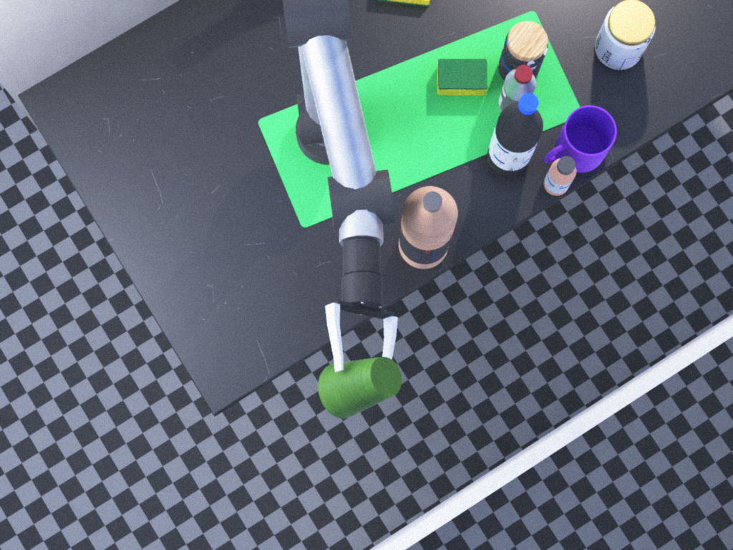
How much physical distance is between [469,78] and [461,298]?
34.94 inches

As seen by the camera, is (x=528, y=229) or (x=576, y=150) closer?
(x=576, y=150)

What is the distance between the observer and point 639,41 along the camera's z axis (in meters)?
2.283

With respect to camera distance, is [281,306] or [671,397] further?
[671,397]

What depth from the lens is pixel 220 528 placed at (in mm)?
3045

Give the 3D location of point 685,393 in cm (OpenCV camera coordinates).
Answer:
(74.7, 27.8, 310.9)

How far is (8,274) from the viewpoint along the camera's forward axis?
3158 mm

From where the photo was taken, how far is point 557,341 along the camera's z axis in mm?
3132

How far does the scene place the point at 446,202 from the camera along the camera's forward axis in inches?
81.99

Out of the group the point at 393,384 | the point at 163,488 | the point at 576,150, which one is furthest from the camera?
the point at 163,488

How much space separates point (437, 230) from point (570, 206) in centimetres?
117.0

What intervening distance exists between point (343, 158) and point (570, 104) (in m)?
0.559

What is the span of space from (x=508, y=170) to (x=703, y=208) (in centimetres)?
103.7

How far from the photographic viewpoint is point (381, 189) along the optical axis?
2041 mm

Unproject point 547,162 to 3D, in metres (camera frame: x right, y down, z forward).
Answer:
(0.317, -0.197, 2.328)

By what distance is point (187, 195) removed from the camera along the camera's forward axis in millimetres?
2360

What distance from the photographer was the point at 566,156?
224.8cm

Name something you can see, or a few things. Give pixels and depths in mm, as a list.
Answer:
- jar (625,34): 2284 mm
- bottle (515,137): 2166 mm
